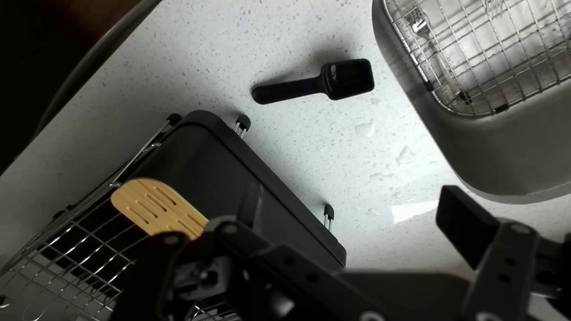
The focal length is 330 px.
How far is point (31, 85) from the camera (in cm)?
129.8
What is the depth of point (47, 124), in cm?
46.7
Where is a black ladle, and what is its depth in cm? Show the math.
Position in the image: (313, 85)
Opposite edges: (252, 97), (372, 73)
Span in pixels = sqrt((372 - 252)**2 + (97 - 73)**2) = 122 px
Actual span ~ 14.8 cm
Depth = focal length * actual span / span in pixels = 330 * 14.8 / 122 = 40.0 cm
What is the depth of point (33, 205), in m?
0.577
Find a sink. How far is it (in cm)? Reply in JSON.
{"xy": [504, 155], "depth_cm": 56.1}
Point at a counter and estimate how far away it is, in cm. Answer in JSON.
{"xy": [312, 147], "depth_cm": 45.1}
